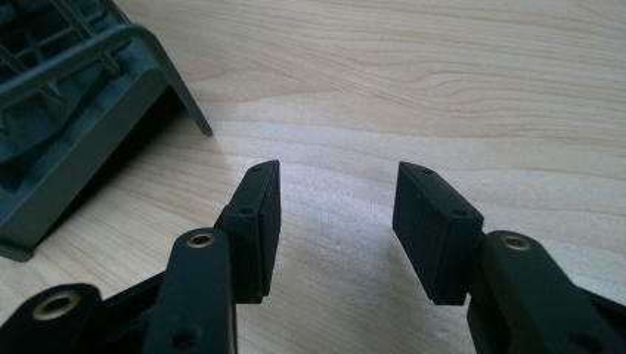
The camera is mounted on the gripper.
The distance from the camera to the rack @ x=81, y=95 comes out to 128 mm.
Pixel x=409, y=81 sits 153 mm from the camera.
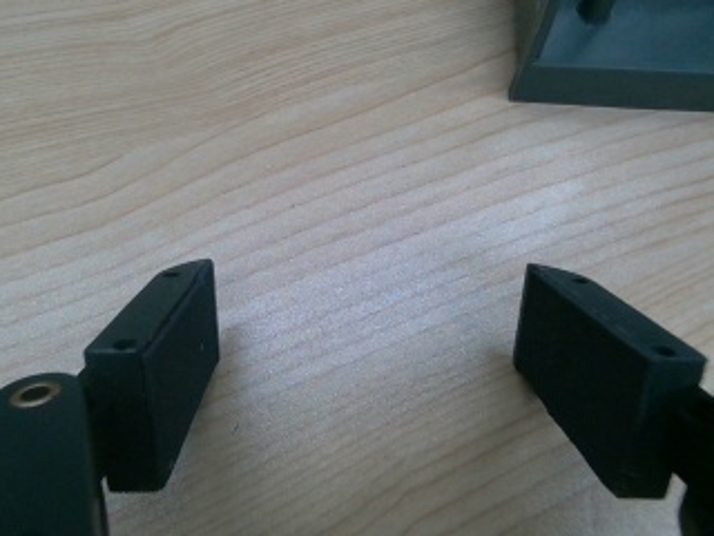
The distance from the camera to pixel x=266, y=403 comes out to 103 mm.
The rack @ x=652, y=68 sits 141 mm from the camera.
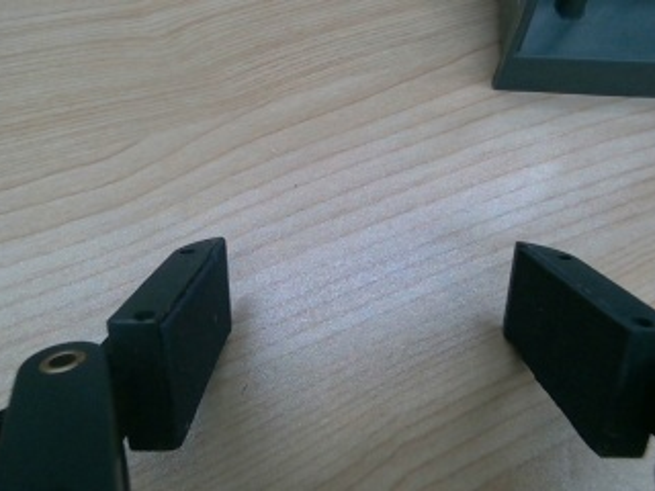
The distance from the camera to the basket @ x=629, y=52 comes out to 136 mm.
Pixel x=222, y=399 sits 100 mm from the camera.
